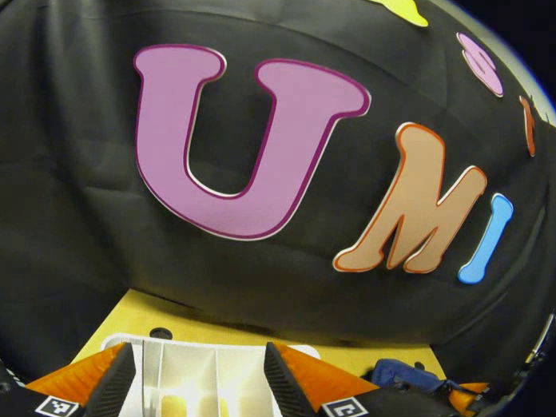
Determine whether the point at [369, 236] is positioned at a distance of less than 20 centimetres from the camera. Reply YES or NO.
NO.
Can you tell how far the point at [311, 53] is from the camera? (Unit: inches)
11.8 inches.
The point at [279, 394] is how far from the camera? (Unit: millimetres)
95 millimetres.
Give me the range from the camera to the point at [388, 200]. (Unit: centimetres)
36.5 centimetres.
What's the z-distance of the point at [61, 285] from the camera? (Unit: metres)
0.358 metres.
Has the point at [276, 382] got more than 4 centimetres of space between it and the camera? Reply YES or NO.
YES.
